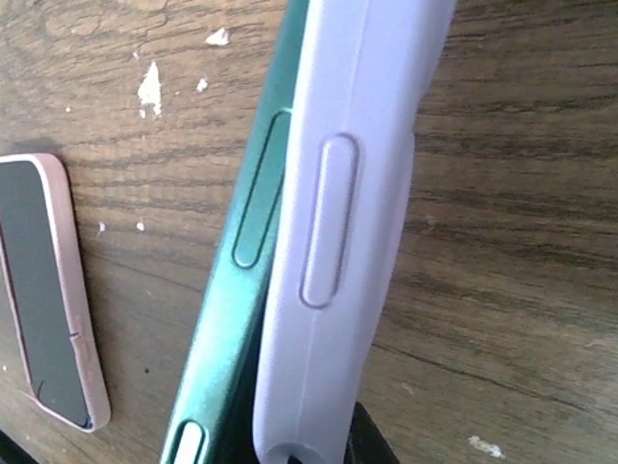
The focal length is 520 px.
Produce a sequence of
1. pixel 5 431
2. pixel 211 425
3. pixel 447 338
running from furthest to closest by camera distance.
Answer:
pixel 5 431
pixel 447 338
pixel 211 425

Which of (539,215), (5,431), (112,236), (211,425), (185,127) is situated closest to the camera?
(211,425)

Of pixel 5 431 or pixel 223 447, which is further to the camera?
pixel 5 431

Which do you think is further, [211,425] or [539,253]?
[539,253]

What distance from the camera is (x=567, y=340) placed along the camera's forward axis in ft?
0.390

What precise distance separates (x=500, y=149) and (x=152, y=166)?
13.9cm

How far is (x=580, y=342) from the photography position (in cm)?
11.7

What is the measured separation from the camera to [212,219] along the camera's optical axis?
0.624 ft

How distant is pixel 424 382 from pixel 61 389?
0.736 ft

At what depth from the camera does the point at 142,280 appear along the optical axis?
0.229 m

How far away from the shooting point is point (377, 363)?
15.5 centimetres

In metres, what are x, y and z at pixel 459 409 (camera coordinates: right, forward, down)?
(0.041, 0.140, 0.049)

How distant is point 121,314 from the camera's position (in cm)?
24.7

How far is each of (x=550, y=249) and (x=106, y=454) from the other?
0.277m

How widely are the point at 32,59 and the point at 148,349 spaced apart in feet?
0.506

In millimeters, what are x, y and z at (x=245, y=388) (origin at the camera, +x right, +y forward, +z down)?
(-8, 65, 20)

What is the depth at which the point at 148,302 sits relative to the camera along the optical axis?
9.06 inches

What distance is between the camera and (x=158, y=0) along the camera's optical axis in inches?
7.32

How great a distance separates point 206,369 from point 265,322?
1.2cm

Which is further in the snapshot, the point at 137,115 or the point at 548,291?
the point at 137,115

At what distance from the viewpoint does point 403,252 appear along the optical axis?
14.2cm

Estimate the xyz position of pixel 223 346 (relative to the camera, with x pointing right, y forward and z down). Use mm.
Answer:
(-11, 64, 14)

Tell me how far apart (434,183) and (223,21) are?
3.51 inches
